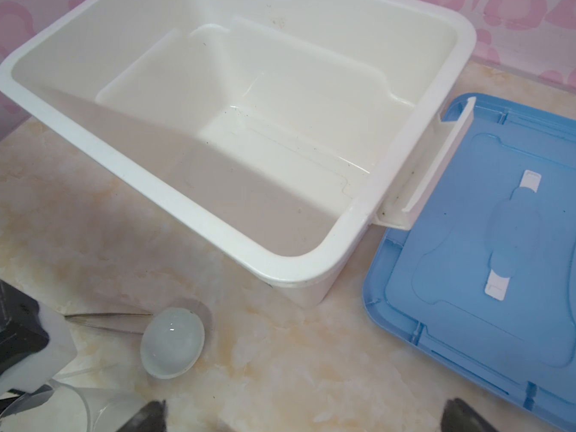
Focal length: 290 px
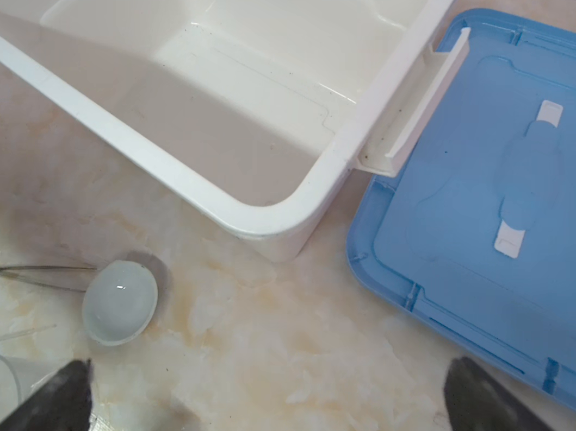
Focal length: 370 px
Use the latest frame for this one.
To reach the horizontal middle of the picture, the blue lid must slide left.
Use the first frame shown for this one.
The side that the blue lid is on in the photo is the right.
